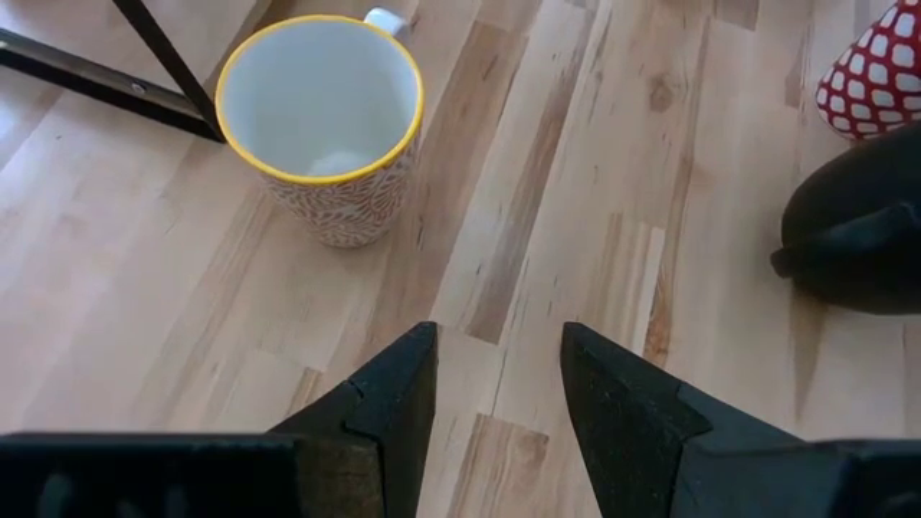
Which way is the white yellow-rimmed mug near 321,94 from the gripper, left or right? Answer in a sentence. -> The lateral correction needed for the white yellow-rimmed mug near 321,94 is to the left.
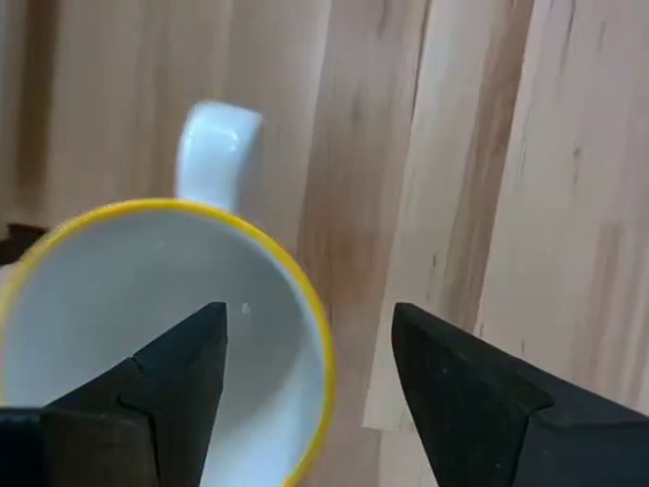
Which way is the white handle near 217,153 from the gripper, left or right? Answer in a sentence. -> The lateral correction needed for the white handle near 217,153 is to the left.
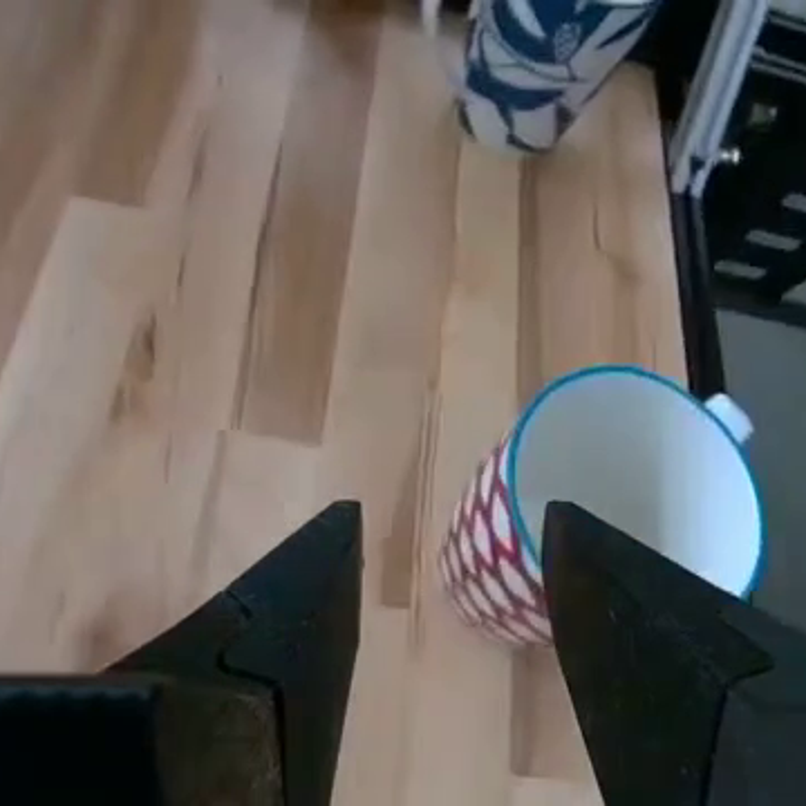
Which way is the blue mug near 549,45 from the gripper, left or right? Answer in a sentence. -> The lateral correction needed for the blue mug near 549,45 is to the right.
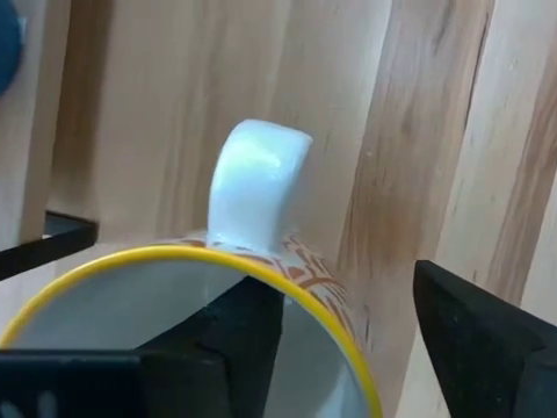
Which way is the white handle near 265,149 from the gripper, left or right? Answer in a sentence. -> The lateral correction needed for the white handle near 265,149 is to the left.
